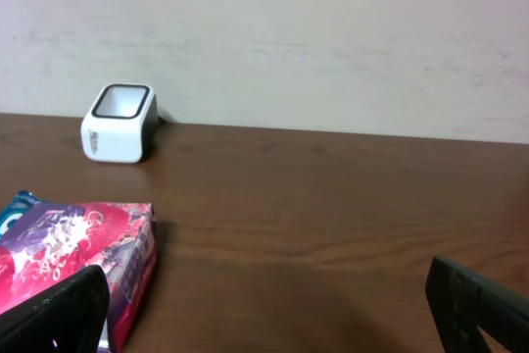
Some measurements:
The sideways correction needed to align the end effector with the Oreo packet seen at (24, 199) is 25.4 cm to the left.
The approach depth from the fingertips to the Oreo packet seen at (24, 199) is about 22.2 cm.
